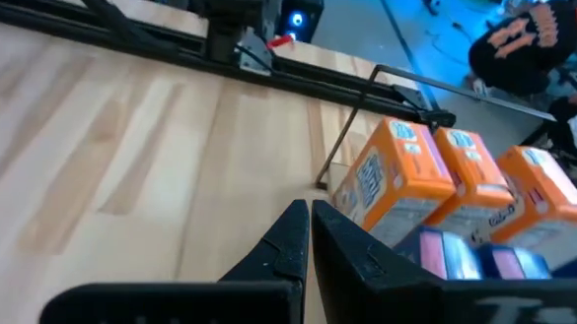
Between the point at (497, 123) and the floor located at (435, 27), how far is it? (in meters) 1.674 m
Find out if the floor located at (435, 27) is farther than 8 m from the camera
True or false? false
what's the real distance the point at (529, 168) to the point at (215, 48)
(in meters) 0.423 m
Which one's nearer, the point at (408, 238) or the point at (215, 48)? the point at (408, 238)
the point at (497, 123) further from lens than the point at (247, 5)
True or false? true
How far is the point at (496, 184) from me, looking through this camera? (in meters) 0.238 m
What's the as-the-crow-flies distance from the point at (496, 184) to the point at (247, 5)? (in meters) 0.368 m
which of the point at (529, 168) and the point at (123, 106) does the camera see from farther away the point at (123, 106)
